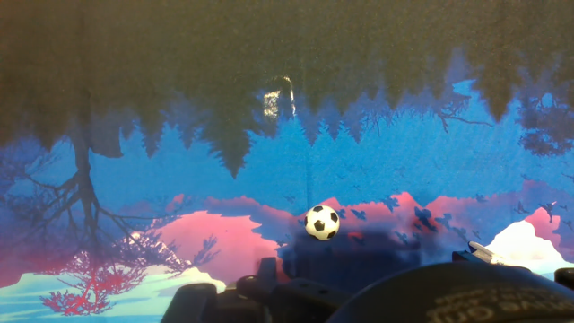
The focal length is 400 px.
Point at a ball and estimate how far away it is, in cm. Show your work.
Location: (321, 216)
Edge pixels: (304, 222), (339, 222)
Apparent size = 339 - 304 = 35 px
Actual size: about 3.4 cm
Distance from the camera = focal length * actual size / apparent size = 400 * 3.4 / 35 = 38.9 cm
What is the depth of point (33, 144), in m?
0.426
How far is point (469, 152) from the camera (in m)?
0.425
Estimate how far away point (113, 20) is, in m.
0.422
